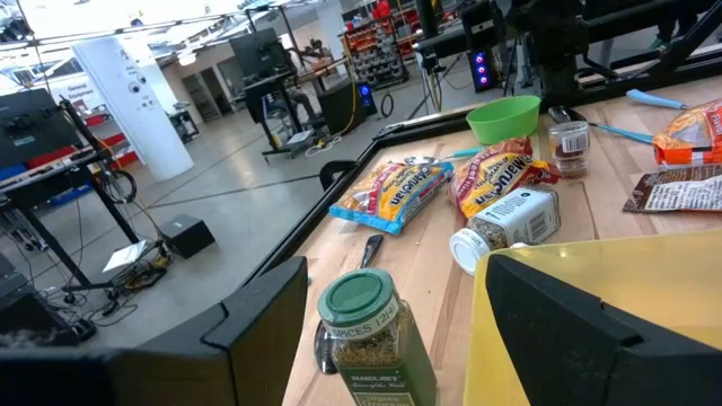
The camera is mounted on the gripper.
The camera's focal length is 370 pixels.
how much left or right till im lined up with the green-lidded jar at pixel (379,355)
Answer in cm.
0.2 cm to the left

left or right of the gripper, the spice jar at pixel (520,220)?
right

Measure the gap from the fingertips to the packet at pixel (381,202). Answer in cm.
approx. 36.2 cm

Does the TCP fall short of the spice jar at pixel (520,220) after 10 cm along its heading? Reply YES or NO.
YES

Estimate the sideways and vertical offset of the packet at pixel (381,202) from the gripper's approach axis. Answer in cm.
1.1 cm to the right, 10.0 cm down

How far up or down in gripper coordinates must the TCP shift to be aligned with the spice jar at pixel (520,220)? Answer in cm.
6.8 cm down

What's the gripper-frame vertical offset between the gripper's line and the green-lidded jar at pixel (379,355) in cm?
9.1 cm down

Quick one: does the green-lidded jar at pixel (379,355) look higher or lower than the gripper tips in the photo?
lower

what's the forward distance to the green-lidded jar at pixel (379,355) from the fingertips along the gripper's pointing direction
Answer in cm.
approx. 6.5 cm

